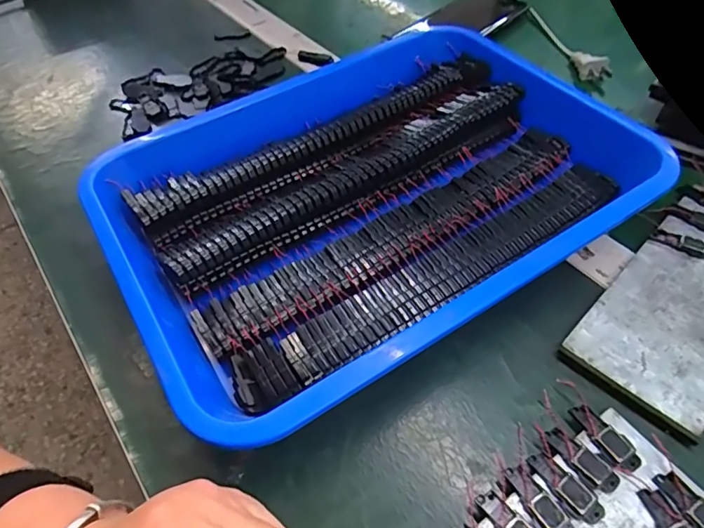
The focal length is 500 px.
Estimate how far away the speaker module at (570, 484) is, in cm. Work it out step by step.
Endpoints: (540, 454), (598, 521)
Actual size ≈ 4.4 cm
Size in the image = √((598 − 540)² + (521 − 454)²) = 89 px
Depth = focal length × actual size ÷ size in the image = 500 × 4.4 ÷ 89 = 24.7 cm
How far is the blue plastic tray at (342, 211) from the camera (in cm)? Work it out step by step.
Endpoints: (153, 366), (666, 139)
Actual size ≈ 41.2 cm
Size in the image = √((666 − 153)² + (366 − 139)²) = 561 px
Depth = focal length × actual size ÷ size in the image = 500 × 41.2 ÷ 561 = 36.7 cm
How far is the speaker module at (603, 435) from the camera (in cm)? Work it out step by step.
Endpoints: (581, 405), (634, 470)
Actual size ≈ 4.4 cm
Size in the image = √((634 − 581)² + (470 − 405)²) = 84 px
Depth = focal length × actual size ÷ size in the image = 500 × 4.4 ÷ 84 = 26.2 cm
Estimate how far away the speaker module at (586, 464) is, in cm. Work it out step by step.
Endpoints: (546, 432), (616, 487)
Actual size ≈ 4.6 cm
Size in the image = √((616 − 546)² + (487 − 432)²) = 89 px
Depth = focal length × actual size ÷ size in the image = 500 × 4.6 ÷ 89 = 25.8 cm
